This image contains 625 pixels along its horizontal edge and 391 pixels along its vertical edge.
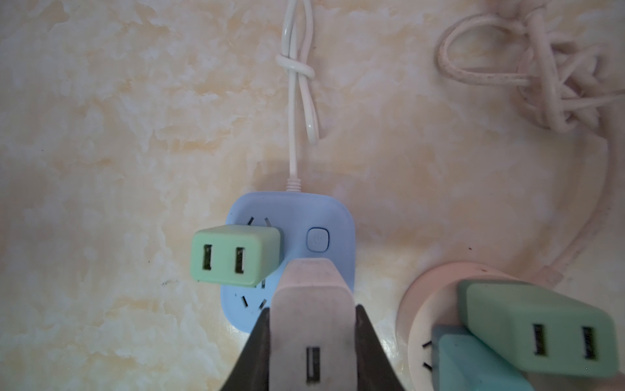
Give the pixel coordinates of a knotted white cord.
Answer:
(297, 67)

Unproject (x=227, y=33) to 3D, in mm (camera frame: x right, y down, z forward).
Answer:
(-78, -143, 205)

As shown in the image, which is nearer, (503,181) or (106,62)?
(503,181)

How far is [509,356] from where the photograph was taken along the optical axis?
9.7 cm

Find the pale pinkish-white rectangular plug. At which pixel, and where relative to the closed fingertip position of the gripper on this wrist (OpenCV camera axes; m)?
(312, 322), offset (0.002, -0.008, -0.016)

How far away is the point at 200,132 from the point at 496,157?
0.815ft

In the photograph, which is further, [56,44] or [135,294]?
[56,44]

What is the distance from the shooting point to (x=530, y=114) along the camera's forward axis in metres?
0.164

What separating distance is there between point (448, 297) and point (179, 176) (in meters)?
0.234

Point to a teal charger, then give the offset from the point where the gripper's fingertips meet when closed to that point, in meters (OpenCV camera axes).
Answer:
(474, 362), offset (0.080, 0.024, 0.011)

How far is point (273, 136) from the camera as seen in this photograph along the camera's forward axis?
0.193 meters

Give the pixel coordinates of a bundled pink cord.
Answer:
(541, 77)

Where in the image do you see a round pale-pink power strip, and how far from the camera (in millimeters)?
(436, 294), 141 millimeters

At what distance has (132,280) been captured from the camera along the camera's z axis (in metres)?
0.207

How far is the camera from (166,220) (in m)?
0.205

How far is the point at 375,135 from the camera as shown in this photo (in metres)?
0.180

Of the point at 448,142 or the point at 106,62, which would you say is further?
the point at 106,62

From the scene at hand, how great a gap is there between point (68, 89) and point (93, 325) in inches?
8.93

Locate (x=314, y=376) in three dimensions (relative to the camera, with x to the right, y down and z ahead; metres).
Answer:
(0.002, 0.059, 0.076)

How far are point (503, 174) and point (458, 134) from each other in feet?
0.139

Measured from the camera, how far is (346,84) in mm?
185

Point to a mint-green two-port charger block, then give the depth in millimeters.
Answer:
(233,255), 113 millimeters

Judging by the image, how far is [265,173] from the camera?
7.55 inches
